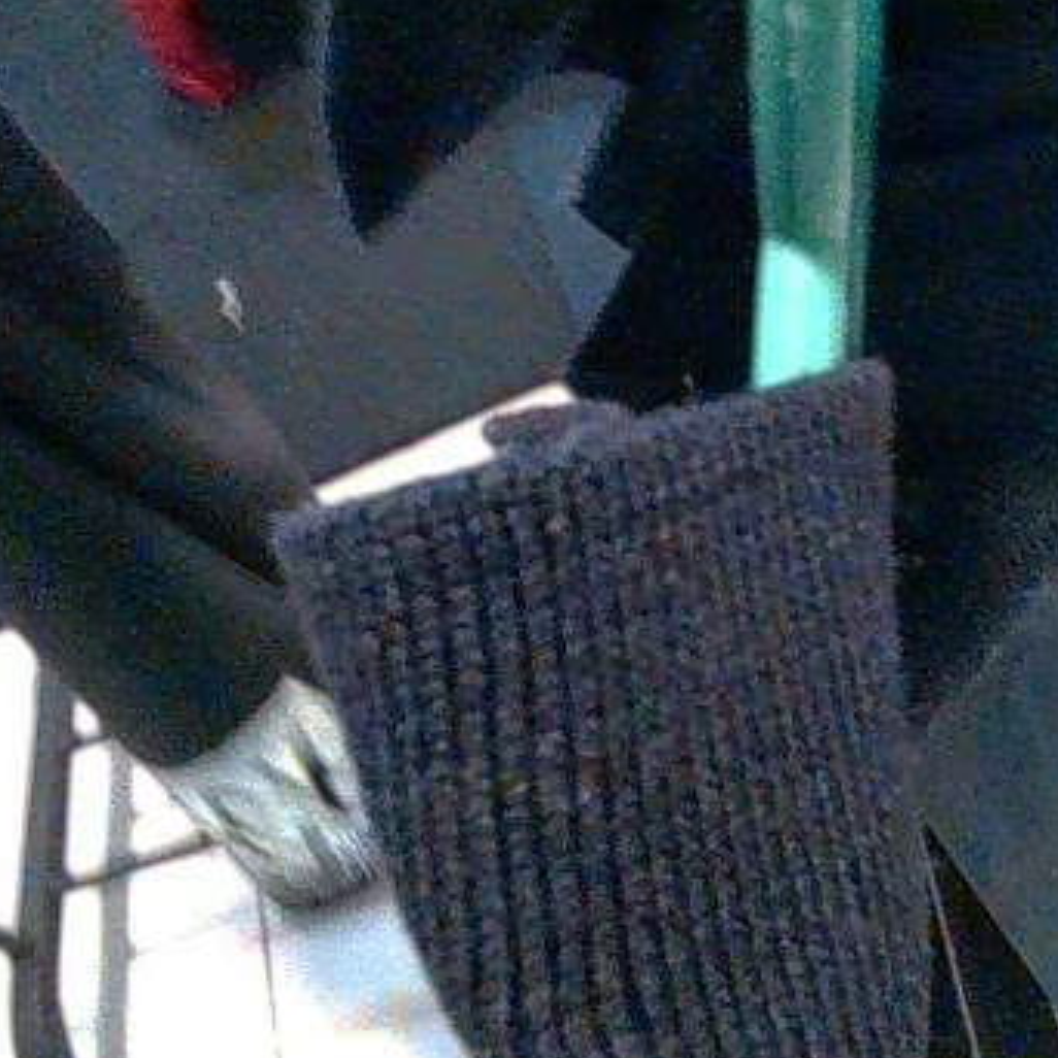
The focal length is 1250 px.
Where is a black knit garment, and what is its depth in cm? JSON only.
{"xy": [607, 645], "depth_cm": 5.7}
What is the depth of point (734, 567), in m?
0.059
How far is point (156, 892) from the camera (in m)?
0.956
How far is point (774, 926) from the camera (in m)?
0.061
